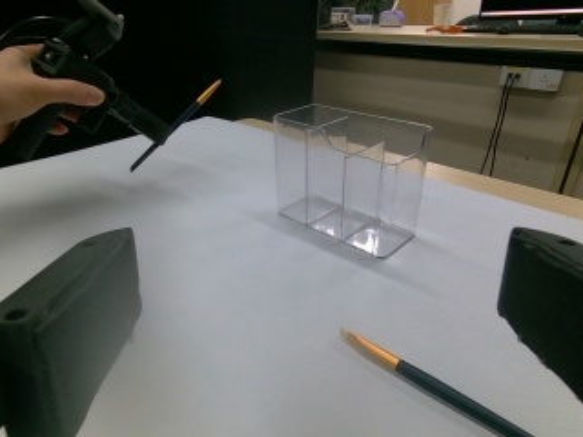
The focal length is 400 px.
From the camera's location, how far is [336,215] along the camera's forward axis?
13.77 inches

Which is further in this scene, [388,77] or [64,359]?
[388,77]

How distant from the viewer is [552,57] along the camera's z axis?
951 millimetres

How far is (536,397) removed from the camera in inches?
8.67

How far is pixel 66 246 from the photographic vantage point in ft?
1.183

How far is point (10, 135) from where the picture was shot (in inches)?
14.05

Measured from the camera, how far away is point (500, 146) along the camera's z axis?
4.710 ft

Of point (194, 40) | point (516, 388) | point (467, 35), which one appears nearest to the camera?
point (516, 388)

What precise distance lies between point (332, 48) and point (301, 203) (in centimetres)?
111.4

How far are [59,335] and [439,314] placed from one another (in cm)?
26.5

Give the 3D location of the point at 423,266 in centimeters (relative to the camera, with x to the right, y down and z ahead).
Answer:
(10.9, 4.0, 32.8)

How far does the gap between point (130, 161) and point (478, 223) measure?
0.448 m

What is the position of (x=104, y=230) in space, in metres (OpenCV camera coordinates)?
(-0.185, 0.012, 0.386)

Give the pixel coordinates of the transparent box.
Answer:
[354, 179]

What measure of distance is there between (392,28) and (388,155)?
179.1 centimetres

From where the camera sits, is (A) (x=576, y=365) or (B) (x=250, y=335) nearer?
(A) (x=576, y=365)

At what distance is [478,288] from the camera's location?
11.91 inches

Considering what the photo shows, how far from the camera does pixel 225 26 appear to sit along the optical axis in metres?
1.580
